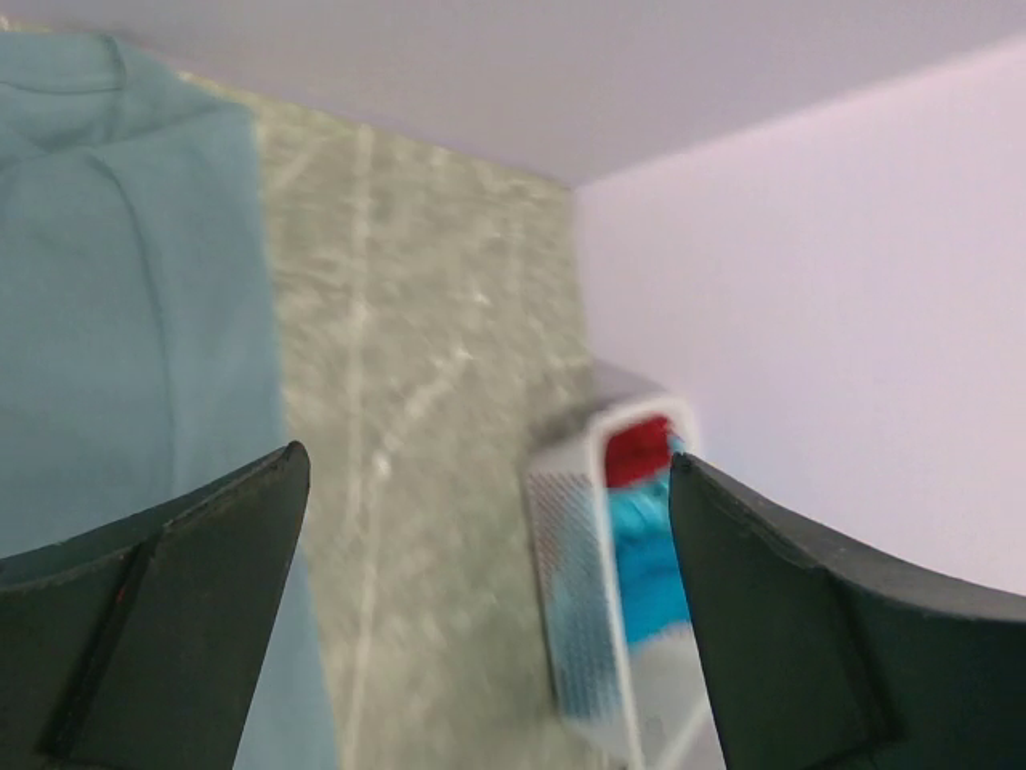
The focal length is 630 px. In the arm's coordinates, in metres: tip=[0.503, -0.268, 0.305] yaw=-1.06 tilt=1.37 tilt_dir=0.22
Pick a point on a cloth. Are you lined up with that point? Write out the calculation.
Cloth: pixel (140, 392)
Where the gripper would land, going straight down: (42, 529)
Offset right in the image ~ 0.028 m
Offset up in the image ~ 0.077 m
Image right, in the arm's axes = (cos(yaw), sin(yaw)) = (cos(-1.06), sin(-1.06)) = (0.489, -0.872)
Image up, in the arm's axes = (-sin(yaw), cos(yaw)) = (0.872, 0.489)
Move = offset right * image right + offset up * image up = 0.028 * (0.489, -0.872) + 0.077 * (0.872, 0.489) = (0.081, 0.013) m
New position = tip + move = (0.503, -0.268) + (0.081, 0.013) = (0.584, -0.255) m
Distance to move = sqrt(0.081**2 + 0.013**2) = 0.082 m
Lined up (within 0.02 m)? 0.082 >= 0.02, so no
